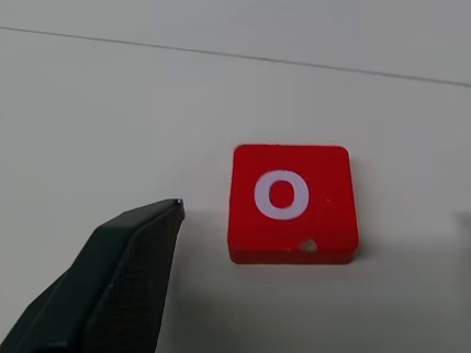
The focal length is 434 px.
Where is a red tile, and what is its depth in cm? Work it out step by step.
Pixel: (293, 203)
Opposite edges: (229, 204), (354, 204)
Apparent span = 354 - 229 = 125 px
True span: about 3.1 cm
Depth = focal length * true span / apparent span = 434 * 3.1 / 125 = 10.8 cm
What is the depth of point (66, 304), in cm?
5.9
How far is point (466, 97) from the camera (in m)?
0.156
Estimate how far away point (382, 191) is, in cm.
12.9
